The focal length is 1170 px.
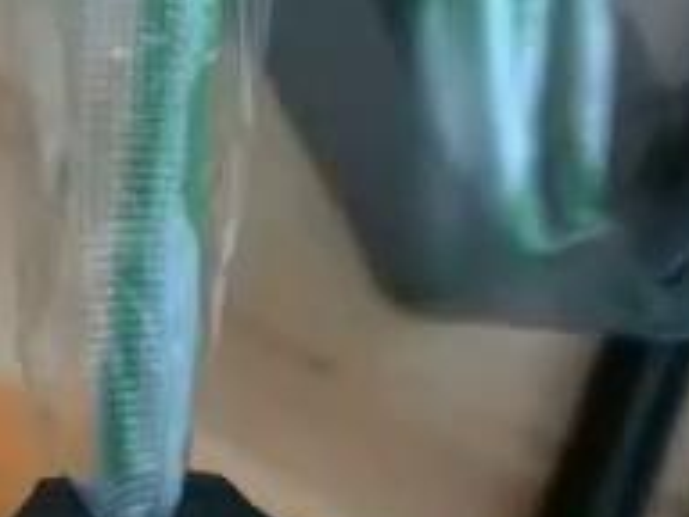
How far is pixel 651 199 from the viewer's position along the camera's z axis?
0.366 meters

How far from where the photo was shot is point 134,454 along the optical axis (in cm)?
9.3

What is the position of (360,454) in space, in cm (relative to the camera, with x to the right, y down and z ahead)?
(0.3, 5.4, 32.9)

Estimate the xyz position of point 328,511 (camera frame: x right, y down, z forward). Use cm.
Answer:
(-0.5, 6.8, 32.1)

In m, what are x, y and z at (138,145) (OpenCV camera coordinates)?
(-0.018, -0.010, 0.100)

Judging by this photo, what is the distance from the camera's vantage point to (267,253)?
0.321 meters

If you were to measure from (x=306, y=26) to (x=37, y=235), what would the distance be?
0.090 metres

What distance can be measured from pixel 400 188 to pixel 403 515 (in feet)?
0.298

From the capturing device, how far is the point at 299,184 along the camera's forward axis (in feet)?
1.077

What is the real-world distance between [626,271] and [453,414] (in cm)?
6.8

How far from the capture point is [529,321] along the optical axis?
304 millimetres

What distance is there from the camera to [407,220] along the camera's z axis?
318mm

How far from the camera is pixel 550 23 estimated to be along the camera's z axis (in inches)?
13.08

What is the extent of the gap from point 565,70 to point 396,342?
8.4 centimetres

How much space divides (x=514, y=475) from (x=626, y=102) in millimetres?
119

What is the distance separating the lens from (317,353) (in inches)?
12.82

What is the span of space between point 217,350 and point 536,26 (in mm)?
116

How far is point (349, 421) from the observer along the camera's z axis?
328 millimetres
